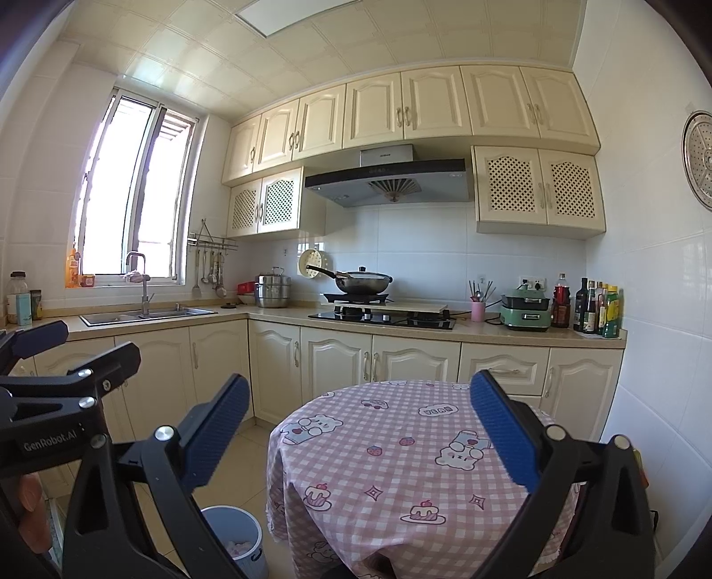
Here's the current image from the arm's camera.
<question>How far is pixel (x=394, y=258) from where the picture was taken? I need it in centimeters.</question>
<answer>About 181.0 centimeters</answer>
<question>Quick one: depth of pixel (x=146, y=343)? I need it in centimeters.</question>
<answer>About 95.8 centimeters</answer>
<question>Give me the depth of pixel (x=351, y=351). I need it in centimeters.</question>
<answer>About 131.9 centimeters</answer>
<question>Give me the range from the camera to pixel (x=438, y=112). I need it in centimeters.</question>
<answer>About 121.1 centimeters</answer>
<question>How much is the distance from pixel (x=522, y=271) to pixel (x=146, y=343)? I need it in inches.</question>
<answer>About 81.6 inches</answer>
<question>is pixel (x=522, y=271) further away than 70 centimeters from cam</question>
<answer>Yes</answer>
